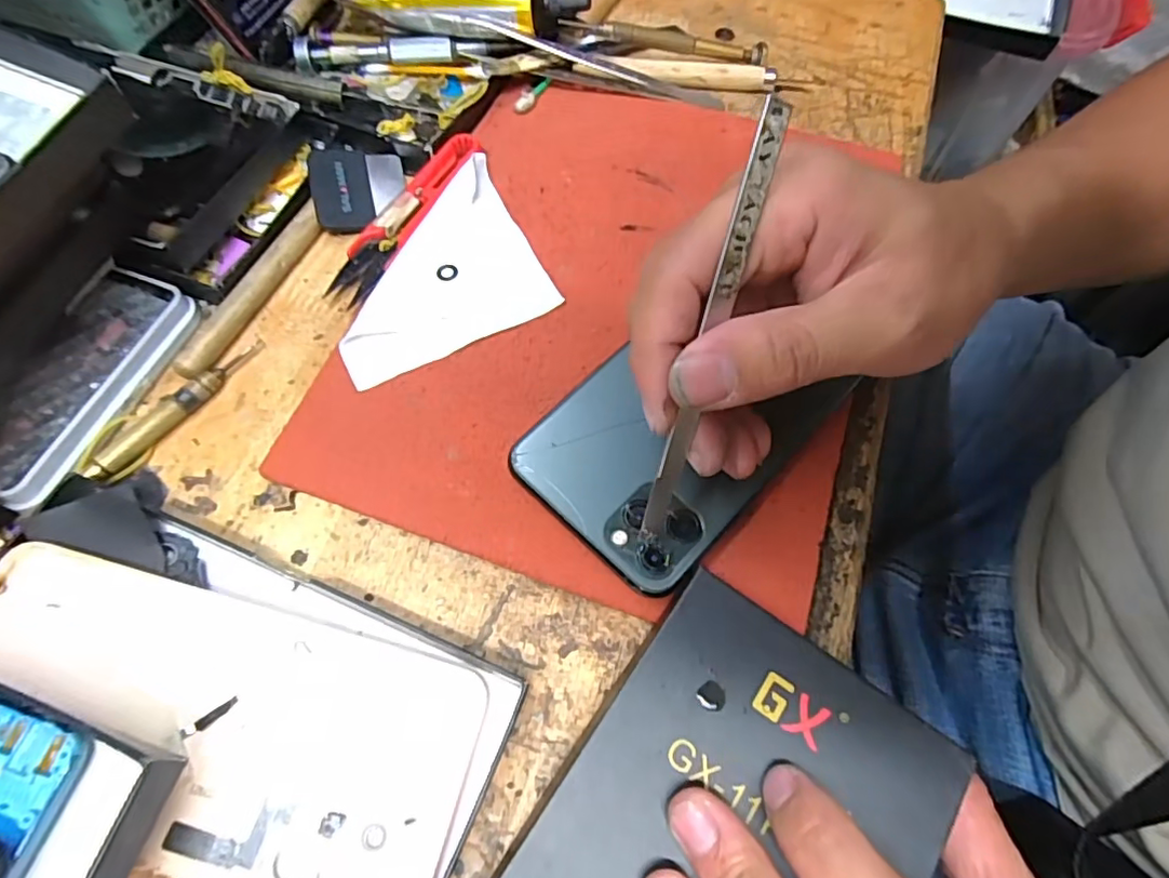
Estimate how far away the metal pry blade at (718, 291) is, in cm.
17.8
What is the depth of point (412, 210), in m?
0.270
